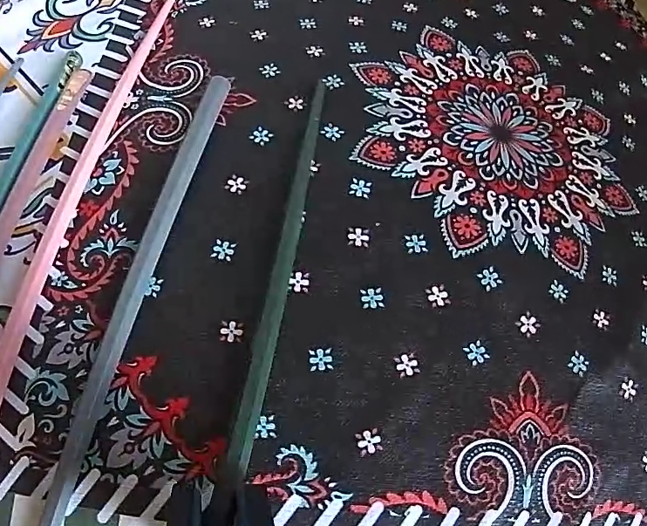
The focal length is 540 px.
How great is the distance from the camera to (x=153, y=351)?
0.134 m

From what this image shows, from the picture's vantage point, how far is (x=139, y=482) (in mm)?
118

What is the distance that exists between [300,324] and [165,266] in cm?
4.1

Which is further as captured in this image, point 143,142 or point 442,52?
point 442,52

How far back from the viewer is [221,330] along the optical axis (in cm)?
13.8

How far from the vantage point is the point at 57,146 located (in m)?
0.164

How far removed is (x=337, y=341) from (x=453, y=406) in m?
0.035

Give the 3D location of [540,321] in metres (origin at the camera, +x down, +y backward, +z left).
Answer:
(0.014, -0.148, -0.064)

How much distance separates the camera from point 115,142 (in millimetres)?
165

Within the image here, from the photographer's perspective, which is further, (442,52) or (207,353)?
(442,52)

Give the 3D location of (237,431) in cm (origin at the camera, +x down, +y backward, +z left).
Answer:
(4.1, -12.6, 2.1)

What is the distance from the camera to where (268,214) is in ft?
0.511

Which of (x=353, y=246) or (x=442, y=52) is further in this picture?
(x=442, y=52)

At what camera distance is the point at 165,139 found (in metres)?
0.167

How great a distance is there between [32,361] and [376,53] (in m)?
0.159

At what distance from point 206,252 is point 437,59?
0.119 metres

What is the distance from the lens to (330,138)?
17.1 centimetres
